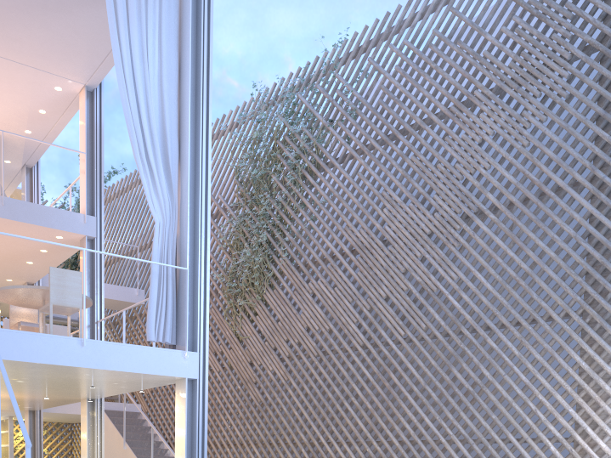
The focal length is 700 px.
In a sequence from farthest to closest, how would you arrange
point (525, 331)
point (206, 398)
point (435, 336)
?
point (525, 331) → point (435, 336) → point (206, 398)

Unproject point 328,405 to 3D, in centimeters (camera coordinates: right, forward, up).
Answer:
(21, 592, -138)

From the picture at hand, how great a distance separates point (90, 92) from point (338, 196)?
87.8 inches

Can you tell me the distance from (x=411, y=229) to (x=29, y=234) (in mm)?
3123

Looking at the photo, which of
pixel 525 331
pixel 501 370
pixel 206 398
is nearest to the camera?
pixel 206 398

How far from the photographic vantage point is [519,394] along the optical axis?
15.3 ft

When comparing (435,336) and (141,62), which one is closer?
(141,62)

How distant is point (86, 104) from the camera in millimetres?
6573

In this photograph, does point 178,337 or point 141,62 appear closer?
point 178,337

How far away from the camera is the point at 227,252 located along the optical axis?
24.5ft

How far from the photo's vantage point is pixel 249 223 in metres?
7.15

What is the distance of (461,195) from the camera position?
548 cm

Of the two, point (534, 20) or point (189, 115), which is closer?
point (189, 115)

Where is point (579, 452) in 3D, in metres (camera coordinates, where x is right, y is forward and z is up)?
(1.74, 4.35, -1.31)

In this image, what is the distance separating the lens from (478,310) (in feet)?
16.7

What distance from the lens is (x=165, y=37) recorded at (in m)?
5.05

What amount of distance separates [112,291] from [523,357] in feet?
16.9

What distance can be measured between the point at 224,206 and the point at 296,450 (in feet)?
8.98

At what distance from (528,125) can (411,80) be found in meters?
1.16

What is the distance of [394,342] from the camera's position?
5.64 meters

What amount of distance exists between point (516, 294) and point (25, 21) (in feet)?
12.8

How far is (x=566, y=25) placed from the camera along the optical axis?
17.2ft

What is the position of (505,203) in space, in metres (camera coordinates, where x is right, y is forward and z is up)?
(1.33, 5.26, 0.14)
